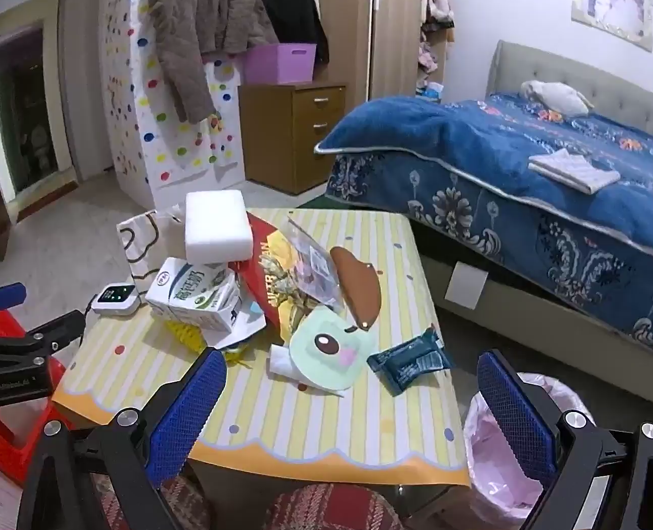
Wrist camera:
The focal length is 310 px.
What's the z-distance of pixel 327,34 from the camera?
140.6 centimeters.
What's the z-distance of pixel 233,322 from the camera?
31.2 centimeters.
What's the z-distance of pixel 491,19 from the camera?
163.8 centimeters.
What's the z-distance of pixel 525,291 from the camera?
59.7 centimeters.
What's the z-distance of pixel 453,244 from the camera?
67.1 centimeters.
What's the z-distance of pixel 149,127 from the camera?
124.1 centimeters.
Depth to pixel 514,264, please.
56.3 centimeters.
